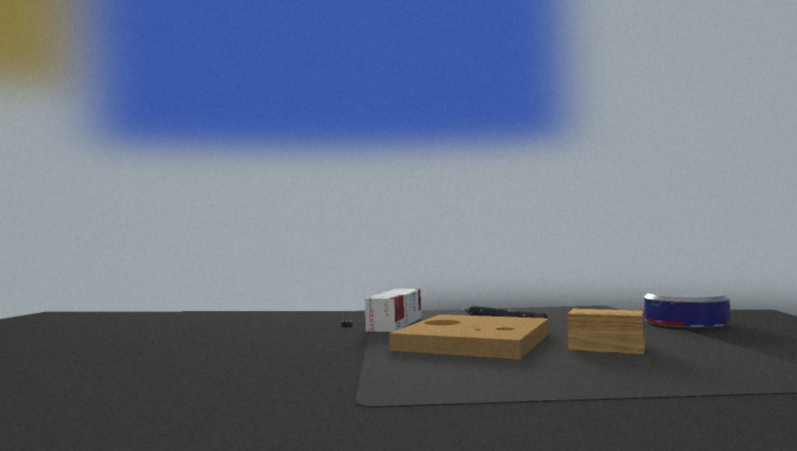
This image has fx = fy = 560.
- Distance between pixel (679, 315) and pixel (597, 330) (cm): 15.4 cm
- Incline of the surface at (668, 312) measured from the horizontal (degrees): 90 degrees
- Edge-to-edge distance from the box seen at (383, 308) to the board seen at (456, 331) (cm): 3.9 cm
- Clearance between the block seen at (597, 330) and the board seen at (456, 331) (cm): 3.2 cm
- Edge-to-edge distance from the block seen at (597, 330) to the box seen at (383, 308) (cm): 19.5 cm
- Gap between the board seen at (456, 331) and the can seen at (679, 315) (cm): 12.3 cm
